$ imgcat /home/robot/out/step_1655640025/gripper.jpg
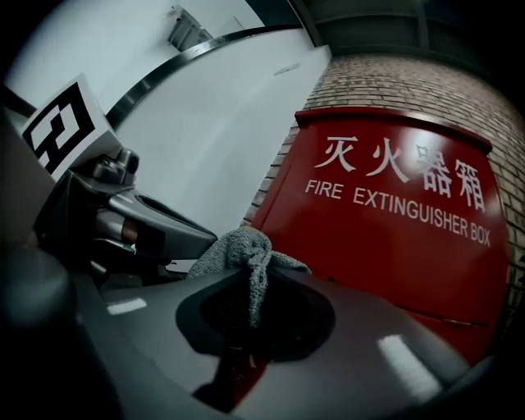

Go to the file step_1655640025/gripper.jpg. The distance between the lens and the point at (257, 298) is 0.087 m.
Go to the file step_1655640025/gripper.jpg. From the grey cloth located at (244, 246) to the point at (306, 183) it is 0.101 m.
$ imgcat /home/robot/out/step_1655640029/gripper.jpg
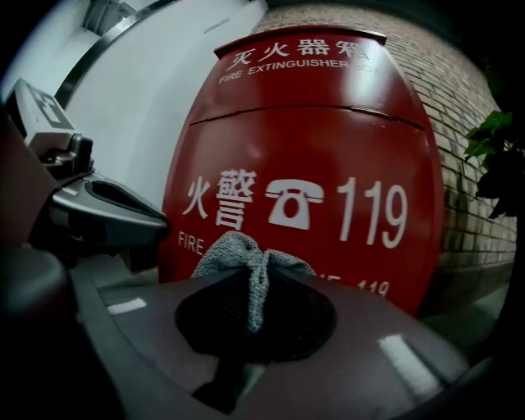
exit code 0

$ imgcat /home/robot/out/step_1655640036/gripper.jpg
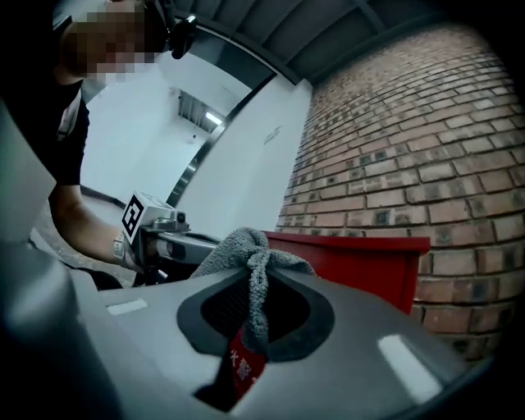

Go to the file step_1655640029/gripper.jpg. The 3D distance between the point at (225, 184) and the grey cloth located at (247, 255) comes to 0.073 m.
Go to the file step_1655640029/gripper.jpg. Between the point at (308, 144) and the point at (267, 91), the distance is 0.091 m.
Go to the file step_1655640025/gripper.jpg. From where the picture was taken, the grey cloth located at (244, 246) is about 0.104 m away.
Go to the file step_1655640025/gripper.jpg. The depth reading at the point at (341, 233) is 0.102 m.
